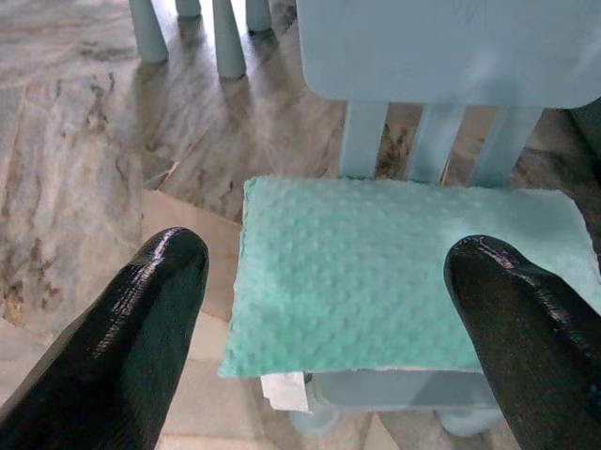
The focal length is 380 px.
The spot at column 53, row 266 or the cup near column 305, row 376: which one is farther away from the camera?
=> I can't find the cup in this picture.
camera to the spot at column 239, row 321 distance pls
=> 41.2 centimetres
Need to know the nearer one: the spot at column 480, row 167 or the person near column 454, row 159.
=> I don't see any person in this image.
